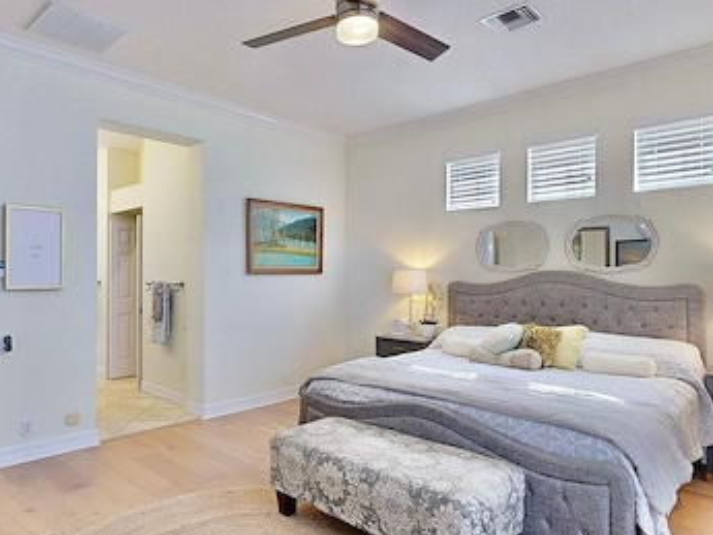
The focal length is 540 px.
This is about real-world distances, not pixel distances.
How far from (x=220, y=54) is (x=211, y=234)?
1668 mm

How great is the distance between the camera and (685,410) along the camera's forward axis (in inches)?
123

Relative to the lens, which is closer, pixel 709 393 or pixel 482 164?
pixel 709 393

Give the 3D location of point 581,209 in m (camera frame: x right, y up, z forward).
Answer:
(1.84, 0.48, 4.63)

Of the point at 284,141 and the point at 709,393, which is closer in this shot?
the point at 709,393

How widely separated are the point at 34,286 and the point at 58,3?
187cm

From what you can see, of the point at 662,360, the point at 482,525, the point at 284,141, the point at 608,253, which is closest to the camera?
the point at 482,525

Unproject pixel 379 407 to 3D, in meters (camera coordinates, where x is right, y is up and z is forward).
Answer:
(0.12, -0.80, 3.07)

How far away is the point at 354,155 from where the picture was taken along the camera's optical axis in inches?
244

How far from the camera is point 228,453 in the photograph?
154 inches

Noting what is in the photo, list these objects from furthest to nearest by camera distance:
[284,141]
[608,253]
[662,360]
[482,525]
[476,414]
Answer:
[284,141] → [608,253] → [662,360] → [476,414] → [482,525]

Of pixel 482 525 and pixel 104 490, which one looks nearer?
pixel 482 525

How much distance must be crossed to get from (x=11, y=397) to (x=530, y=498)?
3.35 m

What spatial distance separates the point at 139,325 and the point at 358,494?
4.31 m

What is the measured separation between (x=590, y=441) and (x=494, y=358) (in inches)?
57.0

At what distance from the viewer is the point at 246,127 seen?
5168mm

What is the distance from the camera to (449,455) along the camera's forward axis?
2566 millimetres

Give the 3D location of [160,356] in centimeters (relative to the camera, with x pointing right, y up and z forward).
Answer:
(-212, -95, 558)

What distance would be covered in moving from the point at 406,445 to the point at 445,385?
57cm

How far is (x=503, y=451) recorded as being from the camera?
263 centimetres

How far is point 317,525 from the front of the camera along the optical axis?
2.80 meters

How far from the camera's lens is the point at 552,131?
4786 millimetres

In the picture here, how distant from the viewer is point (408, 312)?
5.69 m
